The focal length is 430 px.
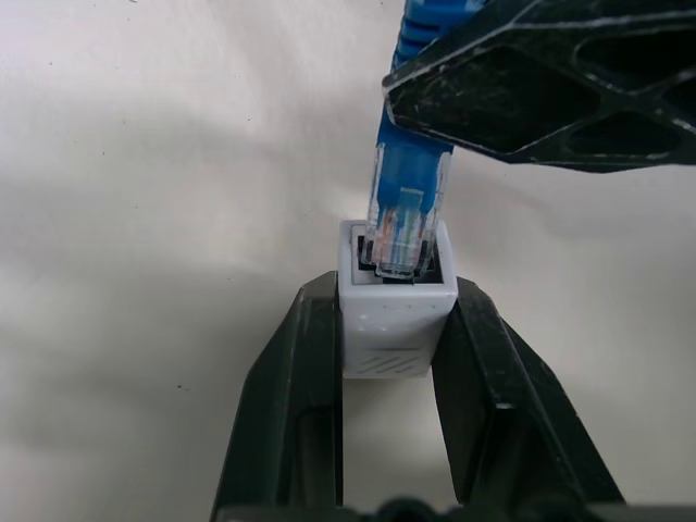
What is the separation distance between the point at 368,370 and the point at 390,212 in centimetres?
3.7

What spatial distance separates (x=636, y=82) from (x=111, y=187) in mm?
112

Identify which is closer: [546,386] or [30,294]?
[546,386]

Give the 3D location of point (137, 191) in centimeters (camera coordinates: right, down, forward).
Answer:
(-5.4, -1.8, 11.0)

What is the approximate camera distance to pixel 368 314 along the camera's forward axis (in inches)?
3.08

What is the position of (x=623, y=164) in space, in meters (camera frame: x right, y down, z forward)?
(0.039, -0.014, 0.060)

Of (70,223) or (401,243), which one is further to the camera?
(70,223)

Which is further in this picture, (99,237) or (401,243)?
(99,237)

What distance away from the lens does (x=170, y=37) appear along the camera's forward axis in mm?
122

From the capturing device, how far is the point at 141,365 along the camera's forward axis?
3.89 inches

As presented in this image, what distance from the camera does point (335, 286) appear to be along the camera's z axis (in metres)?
0.083

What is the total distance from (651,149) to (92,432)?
0.384 ft

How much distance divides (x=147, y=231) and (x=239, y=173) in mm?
28

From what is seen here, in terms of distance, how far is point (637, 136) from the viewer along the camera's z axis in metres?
0.057

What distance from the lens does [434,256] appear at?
81 mm

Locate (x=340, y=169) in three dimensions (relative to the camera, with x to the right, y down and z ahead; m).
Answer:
(-0.002, -0.026, 0.118)

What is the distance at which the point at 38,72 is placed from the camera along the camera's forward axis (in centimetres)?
11.4

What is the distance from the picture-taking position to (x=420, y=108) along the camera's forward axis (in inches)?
2.43

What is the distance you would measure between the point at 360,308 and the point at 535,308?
2.18 inches

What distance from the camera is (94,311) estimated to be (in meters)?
0.101
